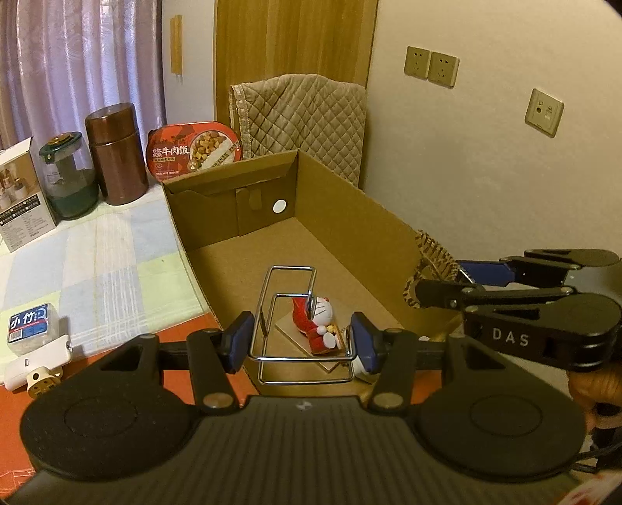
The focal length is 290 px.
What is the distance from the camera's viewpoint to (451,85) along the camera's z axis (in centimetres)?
60.2

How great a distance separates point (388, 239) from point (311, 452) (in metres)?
0.299

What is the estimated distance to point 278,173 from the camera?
42.3 cm

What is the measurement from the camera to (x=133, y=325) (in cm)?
31.8

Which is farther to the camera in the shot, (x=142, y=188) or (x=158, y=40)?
(x=158, y=40)

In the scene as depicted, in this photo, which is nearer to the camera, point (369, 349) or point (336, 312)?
point (369, 349)

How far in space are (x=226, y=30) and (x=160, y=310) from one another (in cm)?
59.5

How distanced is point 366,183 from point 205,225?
2.374ft

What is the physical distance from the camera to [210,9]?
0.477 meters

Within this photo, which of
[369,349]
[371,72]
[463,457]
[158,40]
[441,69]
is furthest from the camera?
[158,40]

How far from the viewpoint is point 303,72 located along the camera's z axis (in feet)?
2.238

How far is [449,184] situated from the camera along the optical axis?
2.396 feet

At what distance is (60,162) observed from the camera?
38.8 centimetres

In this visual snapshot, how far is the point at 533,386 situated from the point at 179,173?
2.065ft

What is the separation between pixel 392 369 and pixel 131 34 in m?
1.527

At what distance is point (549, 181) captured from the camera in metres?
0.479

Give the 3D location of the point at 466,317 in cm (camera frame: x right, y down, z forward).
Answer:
(8.3, 3.6, 13.0)

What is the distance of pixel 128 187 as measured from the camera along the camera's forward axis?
0.502 meters

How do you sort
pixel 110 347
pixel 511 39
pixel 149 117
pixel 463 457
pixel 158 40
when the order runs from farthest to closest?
1. pixel 149 117
2. pixel 158 40
3. pixel 511 39
4. pixel 110 347
5. pixel 463 457

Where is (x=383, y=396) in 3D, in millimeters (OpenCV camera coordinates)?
(19, 36, 62)

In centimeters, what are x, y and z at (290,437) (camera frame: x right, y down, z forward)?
(-0.3, 3.8, 4.9)

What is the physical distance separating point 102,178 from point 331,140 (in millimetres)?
602

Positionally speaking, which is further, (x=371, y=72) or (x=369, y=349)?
(x=371, y=72)
